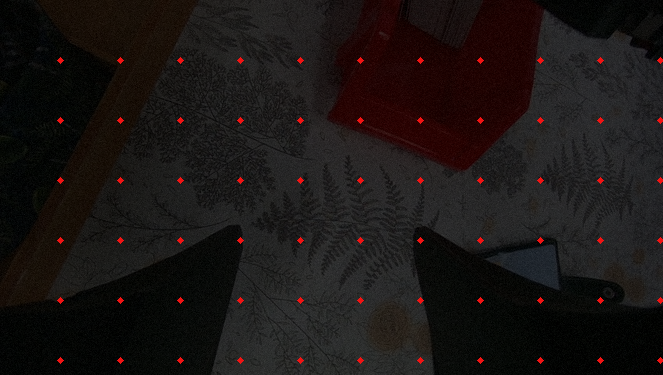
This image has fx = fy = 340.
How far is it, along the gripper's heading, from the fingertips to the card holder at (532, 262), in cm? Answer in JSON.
{"result_cm": 6.9}
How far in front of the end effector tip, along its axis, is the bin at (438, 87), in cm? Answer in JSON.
{"result_cm": 17.6}
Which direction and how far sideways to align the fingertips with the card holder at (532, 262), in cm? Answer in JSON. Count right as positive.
{"right_cm": 18.9}
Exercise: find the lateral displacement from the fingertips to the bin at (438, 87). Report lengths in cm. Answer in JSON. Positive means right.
{"right_cm": 9.4}
